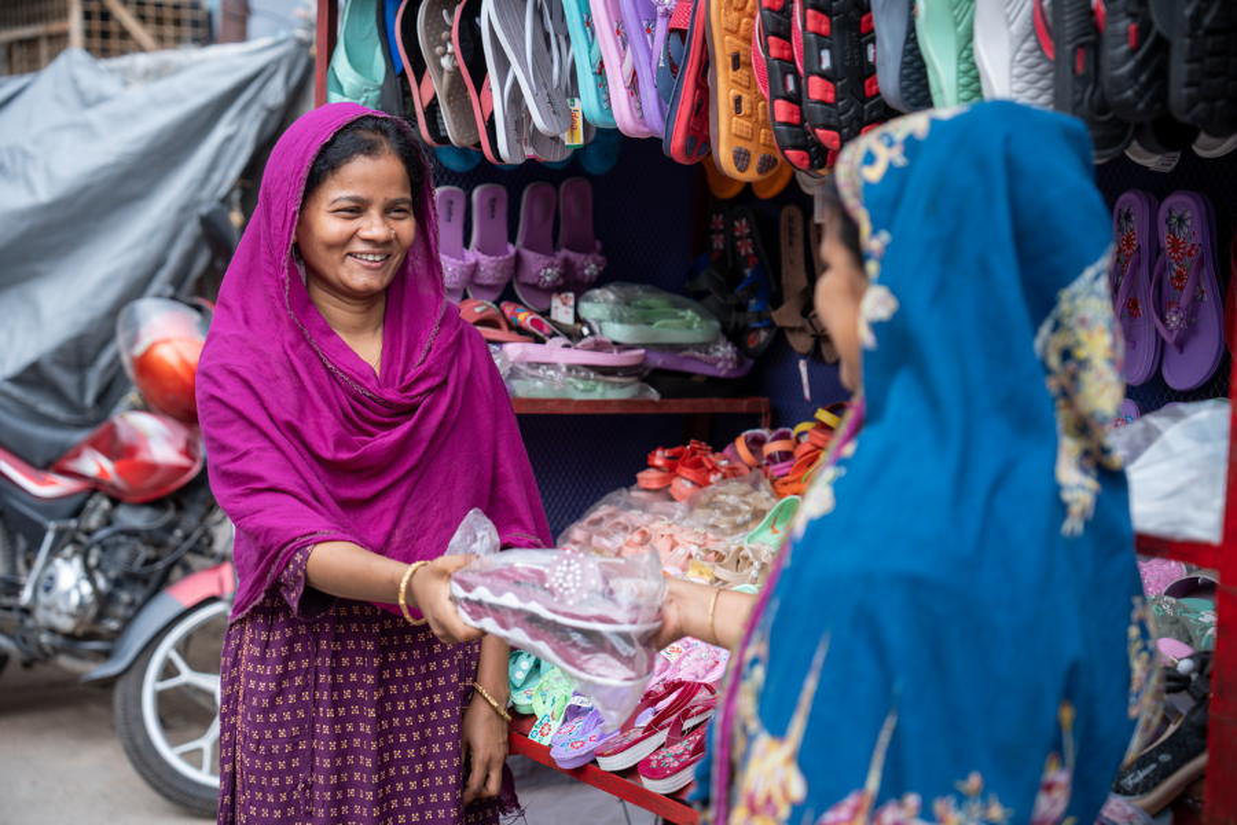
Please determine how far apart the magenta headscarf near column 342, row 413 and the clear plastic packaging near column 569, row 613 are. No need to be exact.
0.5 m
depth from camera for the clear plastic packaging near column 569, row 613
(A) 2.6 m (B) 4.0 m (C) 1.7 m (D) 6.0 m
(C) 1.7 m
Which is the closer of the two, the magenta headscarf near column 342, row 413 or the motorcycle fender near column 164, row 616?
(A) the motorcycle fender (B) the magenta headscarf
(B) the magenta headscarf
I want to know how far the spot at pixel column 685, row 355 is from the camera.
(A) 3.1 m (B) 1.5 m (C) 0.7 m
(A) 3.1 m
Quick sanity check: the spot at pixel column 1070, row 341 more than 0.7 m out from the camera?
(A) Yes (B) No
(A) Yes
